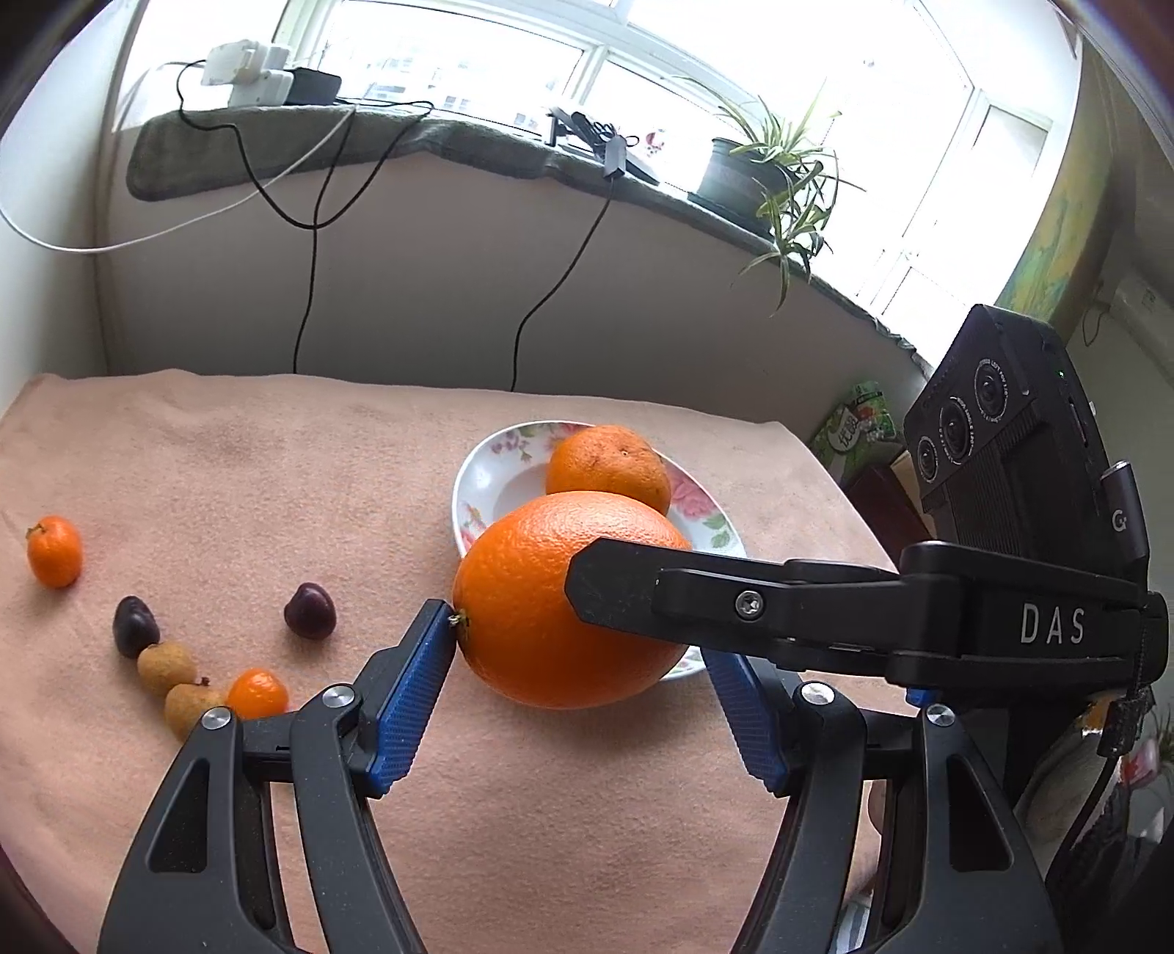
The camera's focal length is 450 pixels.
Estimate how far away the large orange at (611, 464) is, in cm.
24.6
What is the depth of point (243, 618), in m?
0.16
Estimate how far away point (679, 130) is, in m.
0.95
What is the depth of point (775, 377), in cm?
67.3
